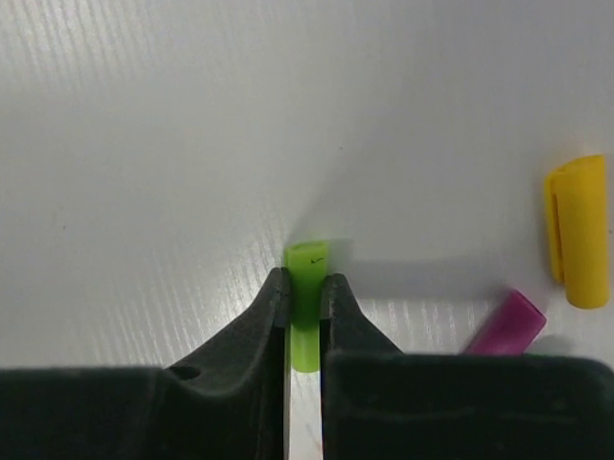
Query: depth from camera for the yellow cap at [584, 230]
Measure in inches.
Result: 5.0
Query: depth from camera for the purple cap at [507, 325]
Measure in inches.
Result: 5.5
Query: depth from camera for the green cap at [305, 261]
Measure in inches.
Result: 5.6
